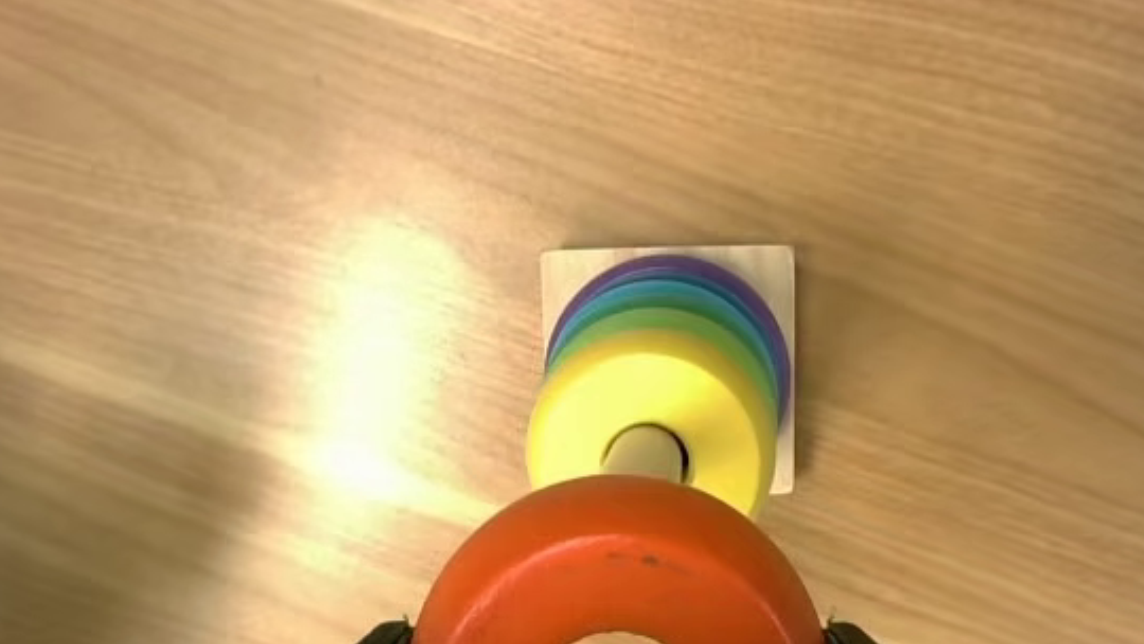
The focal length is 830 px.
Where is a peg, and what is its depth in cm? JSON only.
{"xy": [645, 456], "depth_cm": 14.7}
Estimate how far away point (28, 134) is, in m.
0.302
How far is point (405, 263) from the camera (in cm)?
29.7
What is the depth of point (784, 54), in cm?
27.4
